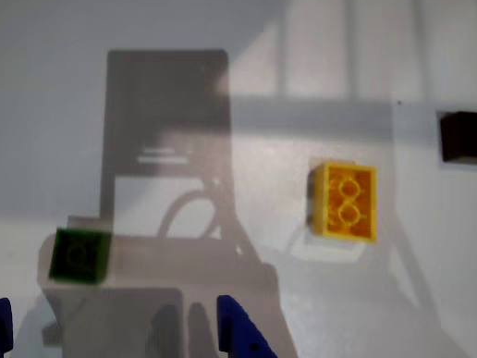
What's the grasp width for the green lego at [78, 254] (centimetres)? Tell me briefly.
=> From the image, the width of the green lego at [78, 254] is estimated at 1.9 centimetres.
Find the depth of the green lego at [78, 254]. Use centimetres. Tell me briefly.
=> The distance from the camera to the green lego at [78, 254] is 11.5 centimetres.
